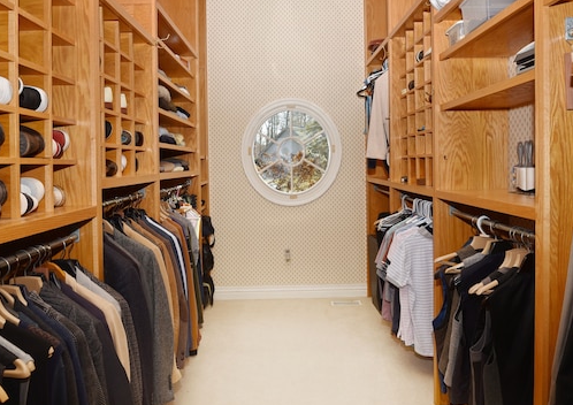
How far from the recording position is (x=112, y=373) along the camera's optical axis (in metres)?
1.73

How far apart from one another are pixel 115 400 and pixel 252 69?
3.78 metres

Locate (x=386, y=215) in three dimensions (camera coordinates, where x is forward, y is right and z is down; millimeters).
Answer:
(4128, 740, 98)

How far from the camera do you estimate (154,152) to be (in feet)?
9.99

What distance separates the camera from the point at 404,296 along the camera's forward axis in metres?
3.02

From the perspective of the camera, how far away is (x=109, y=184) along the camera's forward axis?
7.71 ft

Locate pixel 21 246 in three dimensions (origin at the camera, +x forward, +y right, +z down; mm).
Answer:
(2171, -995, 167)

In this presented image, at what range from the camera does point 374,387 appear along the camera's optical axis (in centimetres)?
299

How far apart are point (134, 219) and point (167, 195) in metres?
0.90

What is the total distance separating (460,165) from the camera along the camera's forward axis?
8.90 feet

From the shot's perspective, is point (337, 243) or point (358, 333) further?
point (337, 243)

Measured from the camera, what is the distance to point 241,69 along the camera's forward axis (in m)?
5.04

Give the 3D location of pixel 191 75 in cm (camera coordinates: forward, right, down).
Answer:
(432, -72, -97)

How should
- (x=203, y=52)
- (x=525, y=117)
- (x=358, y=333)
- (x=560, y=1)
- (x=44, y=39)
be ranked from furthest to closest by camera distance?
(x=203, y=52) > (x=358, y=333) > (x=525, y=117) > (x=44, y=39) > (x=560, y=1)

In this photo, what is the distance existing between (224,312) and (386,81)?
2250 mm

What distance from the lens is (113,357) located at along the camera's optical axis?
176cm

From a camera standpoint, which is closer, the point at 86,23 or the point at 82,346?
the point at 82,346

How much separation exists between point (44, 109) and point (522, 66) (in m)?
1.72

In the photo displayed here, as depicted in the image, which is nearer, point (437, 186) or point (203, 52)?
point (437, 186)

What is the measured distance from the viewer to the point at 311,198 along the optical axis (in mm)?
5081

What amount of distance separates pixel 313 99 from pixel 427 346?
9.14ft

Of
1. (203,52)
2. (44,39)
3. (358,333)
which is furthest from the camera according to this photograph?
(203,52)

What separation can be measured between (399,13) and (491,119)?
1340 mm
